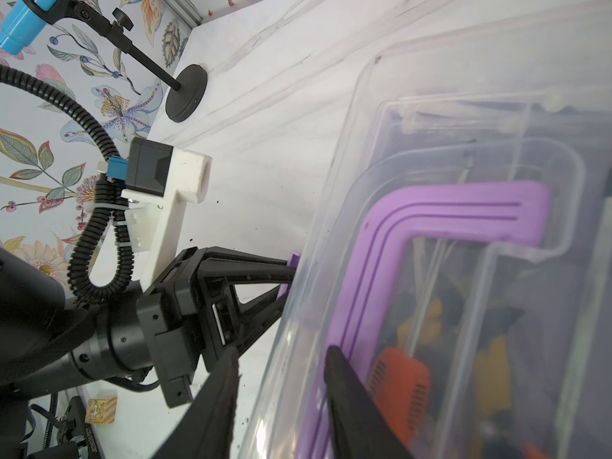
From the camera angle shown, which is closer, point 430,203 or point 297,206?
point 430,203

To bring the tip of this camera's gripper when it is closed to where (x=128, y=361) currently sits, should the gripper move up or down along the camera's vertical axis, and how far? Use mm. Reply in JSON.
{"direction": "down", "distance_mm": 33}

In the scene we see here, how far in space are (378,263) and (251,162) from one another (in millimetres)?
275

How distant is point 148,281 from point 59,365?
0.240 feet

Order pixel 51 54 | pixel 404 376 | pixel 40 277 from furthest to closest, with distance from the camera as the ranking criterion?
1. pixel 51 54
2. pixel 40 277
3. pixel 404 376

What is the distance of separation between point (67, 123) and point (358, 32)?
0.57 metres

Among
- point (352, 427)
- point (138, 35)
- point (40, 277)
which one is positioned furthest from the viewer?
point (138, 35)

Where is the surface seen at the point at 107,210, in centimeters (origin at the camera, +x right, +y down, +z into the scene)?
(-12.5, -1.1, 14.9)

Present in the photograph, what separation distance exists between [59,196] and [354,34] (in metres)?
0.63

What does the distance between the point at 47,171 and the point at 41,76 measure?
0.17 metres

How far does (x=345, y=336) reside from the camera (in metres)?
0.10

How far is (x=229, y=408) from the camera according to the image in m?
0.08

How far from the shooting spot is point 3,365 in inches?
4.47

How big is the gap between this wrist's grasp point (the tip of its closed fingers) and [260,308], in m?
0.11

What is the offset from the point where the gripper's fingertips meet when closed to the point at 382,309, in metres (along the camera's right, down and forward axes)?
(0.038, -0.019, 0.003)

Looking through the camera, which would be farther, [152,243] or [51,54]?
[51,54]

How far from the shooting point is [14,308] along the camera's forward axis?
11.5 cm

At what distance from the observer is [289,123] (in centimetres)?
31.9

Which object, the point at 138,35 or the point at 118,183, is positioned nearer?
the point at 118,183

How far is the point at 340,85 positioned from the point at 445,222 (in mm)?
249

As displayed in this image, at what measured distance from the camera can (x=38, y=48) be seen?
40.6 centimetres

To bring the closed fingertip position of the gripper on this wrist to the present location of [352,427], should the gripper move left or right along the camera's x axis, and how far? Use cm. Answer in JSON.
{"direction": "right", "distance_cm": 2.2}

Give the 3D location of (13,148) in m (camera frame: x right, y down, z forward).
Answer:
(-0.545, -0.141, 0.416)

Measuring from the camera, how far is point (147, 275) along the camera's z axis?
0.15m

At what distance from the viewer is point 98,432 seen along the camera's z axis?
1.196 ft

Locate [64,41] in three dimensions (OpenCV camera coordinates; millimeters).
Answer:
(-464, -338, 431)

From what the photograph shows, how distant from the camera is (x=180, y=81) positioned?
0.48m
